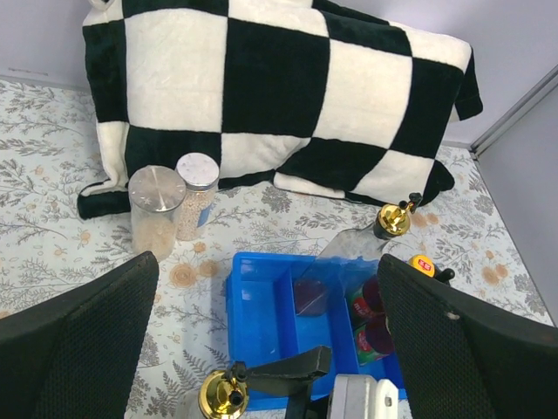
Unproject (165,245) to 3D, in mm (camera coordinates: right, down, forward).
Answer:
(-164, 52, 537)

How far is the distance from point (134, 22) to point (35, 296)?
0.395 meters

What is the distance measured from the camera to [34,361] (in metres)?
0.071

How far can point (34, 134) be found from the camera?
2.032ft

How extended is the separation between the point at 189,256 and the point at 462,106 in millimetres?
617

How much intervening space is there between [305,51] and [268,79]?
2.77 inches

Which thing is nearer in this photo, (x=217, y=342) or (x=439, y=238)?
(x=217, y=342)

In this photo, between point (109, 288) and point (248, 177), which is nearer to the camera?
point (109, 288)

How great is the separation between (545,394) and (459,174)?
95.3 centimetres

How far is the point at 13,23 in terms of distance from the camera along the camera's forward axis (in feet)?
1.982

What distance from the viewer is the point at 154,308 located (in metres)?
0.528

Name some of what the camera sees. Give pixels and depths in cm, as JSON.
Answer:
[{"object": "jars", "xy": [169, 203], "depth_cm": 45.3}, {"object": "pillow", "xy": [278, 87], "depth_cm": 55.1}, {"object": "tray", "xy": [261, 302], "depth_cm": 57.8}]

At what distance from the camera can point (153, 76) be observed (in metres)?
0.519

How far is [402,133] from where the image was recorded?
0.645 metres

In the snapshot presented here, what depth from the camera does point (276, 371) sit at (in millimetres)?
310

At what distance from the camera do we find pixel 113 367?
0.348 feet

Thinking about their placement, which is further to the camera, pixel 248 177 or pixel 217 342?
pixel 248 177

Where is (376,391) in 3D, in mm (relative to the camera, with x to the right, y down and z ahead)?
(58, 109, 224)
